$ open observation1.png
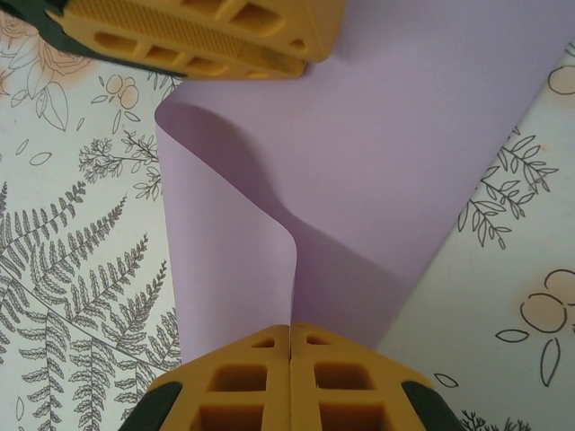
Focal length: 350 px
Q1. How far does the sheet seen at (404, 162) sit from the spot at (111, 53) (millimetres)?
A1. 84

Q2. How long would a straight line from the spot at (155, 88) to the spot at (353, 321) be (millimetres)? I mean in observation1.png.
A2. 109

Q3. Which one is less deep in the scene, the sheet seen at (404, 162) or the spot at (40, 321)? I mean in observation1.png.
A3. sheet seen at (404, 162)

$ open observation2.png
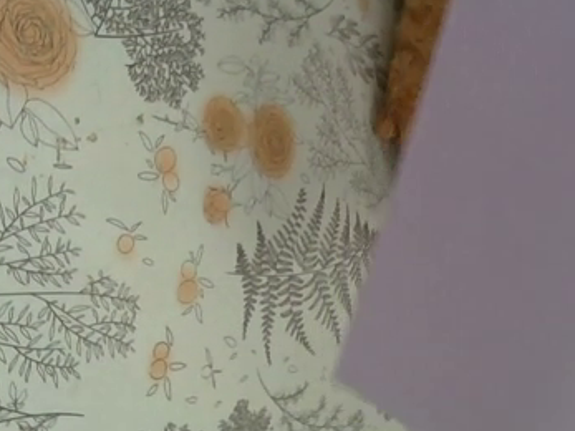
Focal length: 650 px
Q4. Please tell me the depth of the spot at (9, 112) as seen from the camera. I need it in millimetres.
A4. 229

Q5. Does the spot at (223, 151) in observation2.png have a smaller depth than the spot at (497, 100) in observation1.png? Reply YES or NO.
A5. NO

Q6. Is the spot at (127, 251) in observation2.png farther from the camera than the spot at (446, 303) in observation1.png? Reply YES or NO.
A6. YES

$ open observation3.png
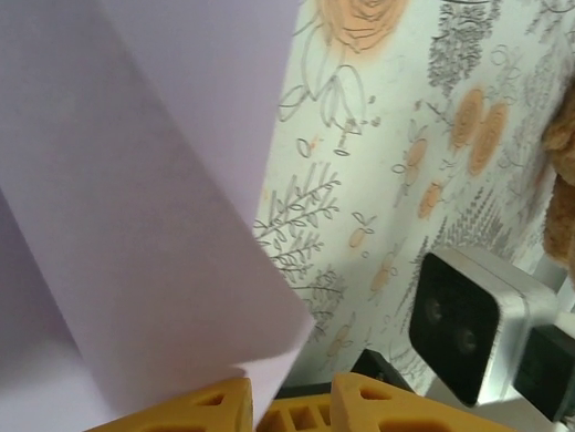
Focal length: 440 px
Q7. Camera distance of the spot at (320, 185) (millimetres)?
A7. 133

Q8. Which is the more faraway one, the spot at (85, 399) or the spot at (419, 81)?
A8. spot at (419, 81)

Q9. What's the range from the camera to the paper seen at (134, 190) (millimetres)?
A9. 85

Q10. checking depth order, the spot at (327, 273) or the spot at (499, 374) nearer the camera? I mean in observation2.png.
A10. spot at (499, 374)

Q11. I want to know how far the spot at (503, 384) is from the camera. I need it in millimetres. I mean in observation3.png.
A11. 133

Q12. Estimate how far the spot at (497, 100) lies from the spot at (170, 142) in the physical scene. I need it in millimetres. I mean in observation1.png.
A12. 100

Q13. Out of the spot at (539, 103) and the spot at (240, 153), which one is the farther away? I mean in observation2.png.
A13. spot at (240, 153)

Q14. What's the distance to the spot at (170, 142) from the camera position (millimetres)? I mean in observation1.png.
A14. 122

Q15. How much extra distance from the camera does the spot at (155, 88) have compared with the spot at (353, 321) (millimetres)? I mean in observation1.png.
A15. 35

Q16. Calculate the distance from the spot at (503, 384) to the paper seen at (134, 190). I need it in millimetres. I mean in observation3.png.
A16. 123

